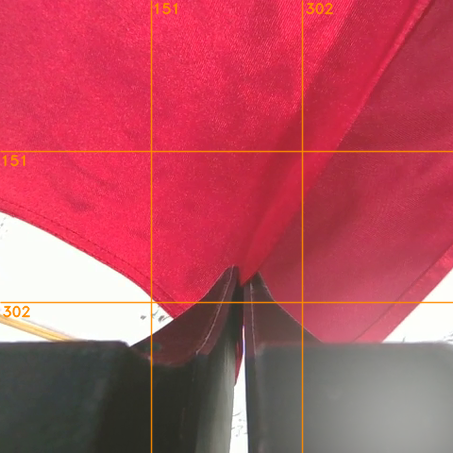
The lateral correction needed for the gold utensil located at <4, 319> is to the left.
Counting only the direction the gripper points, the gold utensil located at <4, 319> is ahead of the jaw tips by 0.01m.
